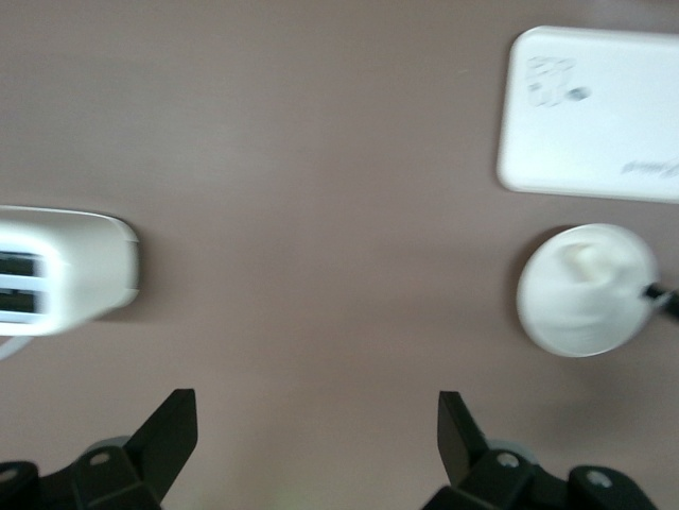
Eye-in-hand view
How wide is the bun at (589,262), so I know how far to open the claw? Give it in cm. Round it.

22 cm.

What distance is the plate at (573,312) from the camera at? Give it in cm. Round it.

62 cm.

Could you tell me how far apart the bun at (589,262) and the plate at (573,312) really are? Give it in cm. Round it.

8 cm.

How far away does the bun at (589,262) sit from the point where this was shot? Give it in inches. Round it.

24 in.

